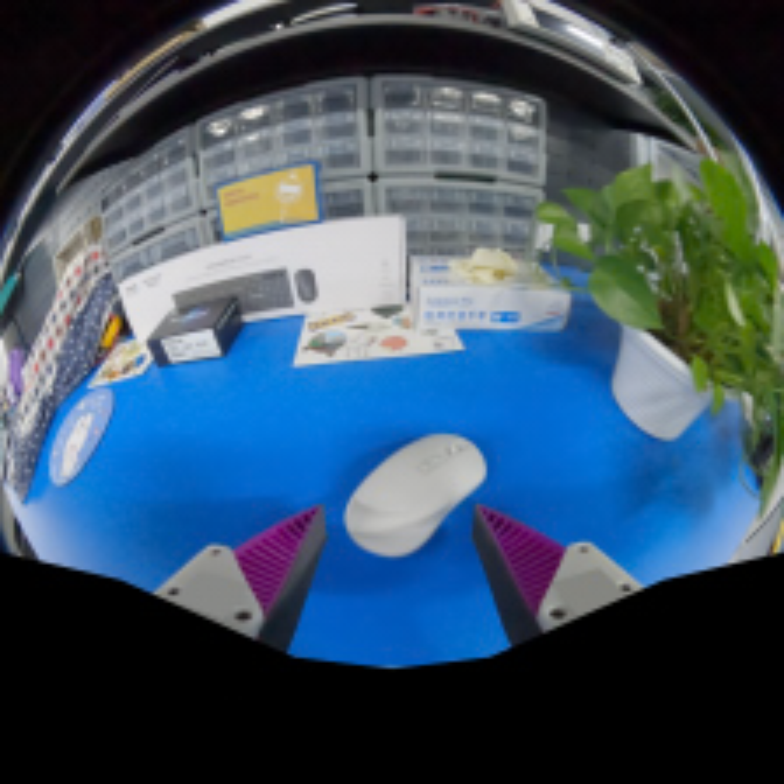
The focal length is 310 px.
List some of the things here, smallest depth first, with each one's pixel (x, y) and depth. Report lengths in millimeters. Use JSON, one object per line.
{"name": "white computer mouse", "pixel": [393, 512], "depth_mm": 196}
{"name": "yellow box", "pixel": [281, 197], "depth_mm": 327}
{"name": "small black box", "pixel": [201, 330], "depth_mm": 351}
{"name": "blue and white box", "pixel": [439, 295], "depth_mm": 365}
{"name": "clear plastic drawer cabinet", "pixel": [187, 236], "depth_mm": 387}
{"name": "clear plastic drawer cabinet", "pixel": [351, 197], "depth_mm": 391}
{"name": "sticker sheet", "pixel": [376, 334], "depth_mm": 398}
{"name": "clear plastic drawer cabinet", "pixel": [442, 218], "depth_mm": 424}

